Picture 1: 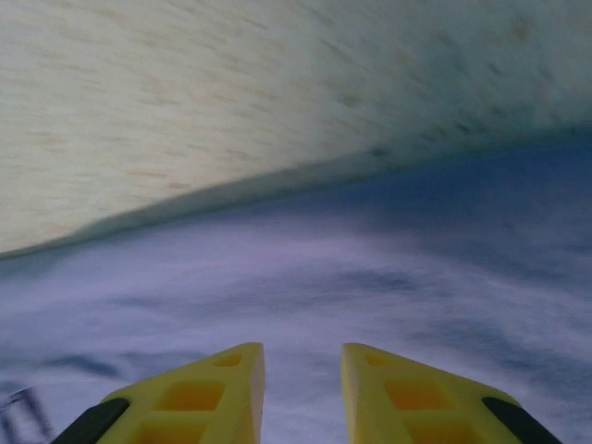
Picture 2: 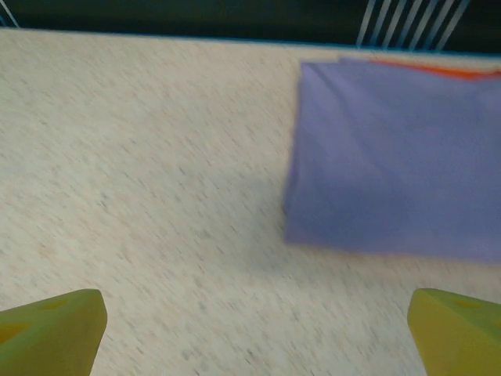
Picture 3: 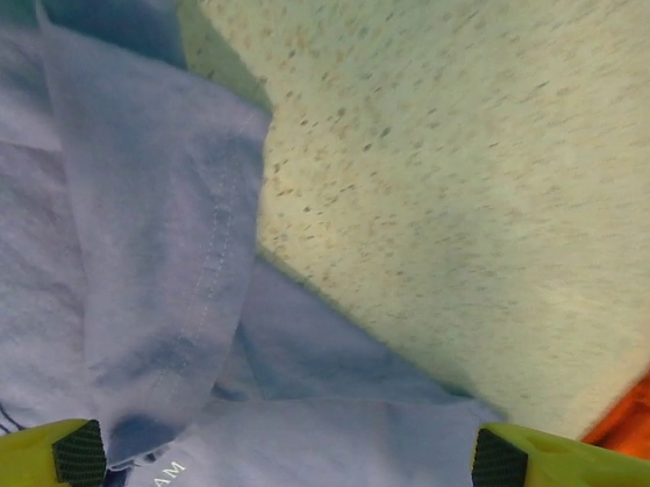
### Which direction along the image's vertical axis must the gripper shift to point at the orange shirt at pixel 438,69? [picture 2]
up

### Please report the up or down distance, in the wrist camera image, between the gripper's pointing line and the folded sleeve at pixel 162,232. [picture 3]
1.0 centimeters up

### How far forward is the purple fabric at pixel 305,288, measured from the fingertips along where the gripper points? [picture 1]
4.1 centimeters

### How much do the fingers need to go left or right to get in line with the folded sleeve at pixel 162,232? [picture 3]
4.7 centimeters left

